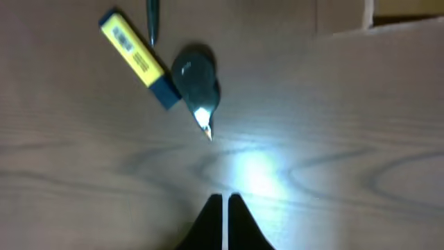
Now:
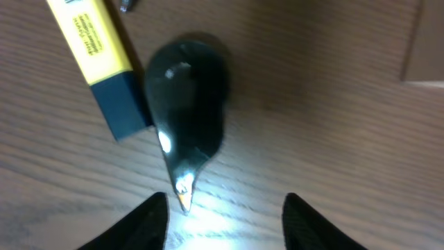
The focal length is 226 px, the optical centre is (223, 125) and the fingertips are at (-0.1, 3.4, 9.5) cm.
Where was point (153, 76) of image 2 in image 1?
[176, 73]
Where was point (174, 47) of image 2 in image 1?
[181, 56]
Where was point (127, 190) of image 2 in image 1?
[181, 137]
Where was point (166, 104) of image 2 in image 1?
[185, 85]
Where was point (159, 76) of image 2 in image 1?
[178, 73]
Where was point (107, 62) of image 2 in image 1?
[152, 73]
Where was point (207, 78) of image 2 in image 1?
[201, 67]
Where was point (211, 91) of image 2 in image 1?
[204, 72]
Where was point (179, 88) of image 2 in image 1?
[189, 76]
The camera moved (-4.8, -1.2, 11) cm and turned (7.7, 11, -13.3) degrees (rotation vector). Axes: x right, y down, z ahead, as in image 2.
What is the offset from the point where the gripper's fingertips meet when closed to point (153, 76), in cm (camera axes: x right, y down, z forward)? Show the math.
Same point in image 1: (176, 73)
Lens distortion: small, but the point shifts too little to triangulate reliably
Estimated depth ≈ 11.5 cm
Right of the camera = (x − centre x) × depth ÷ focal length = (153 − 223) × 11.5 ÷ 226 = -3.6 cm
Down from the camera = (y − centre y) × depth ÷ focal length = (76 − 125) × 11.5 ÷ 226 = -2.5 cm
Offset = (right, down, depth) − fingertips = (-3.6, -2.5, 11.5) − (-0.1, 3.4, 9.5) = (-3.5, -5.9, 2.0) cm
Between the fingers? no
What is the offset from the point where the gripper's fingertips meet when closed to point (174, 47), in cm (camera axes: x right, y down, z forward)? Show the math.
Same point in image 1: (181, 56)
Lens distortion: small
With the camera's turn undone = (181, 56) rotated by (-7.7, -11, 13.3) degrees = (151, 73)
Disparity in y = 73 − 47 = 26 px
Pixels from centre = 73 − 125 = -52 px
Depth = (focal length × move down − pixels from centre × move ahead) ÷ disparity = (226 × (-1.2) − (-52) × 11) ÷ 26 = (-271.2 − (-572)) ÷ 26 = 300.8 ÷ 26 = 11.6 cm
Right of the camera = (x − centre x) × depth ÷ focal length = (174 − 223) × 11.6 ÷ 226 = -2.5 cm
Down from the camera = (y − centre y) × depth ÷ focal length = (47 − 125) × 11.6 ÷ 226 = -4.0 cm
Offset = (right, down, depth) − fingertips = (-2.5, -4.0, 11.6) − (-0.1, 3.4, 9.5) = (-2.4, -7.4, 2.1) cm
Between the fingers? no
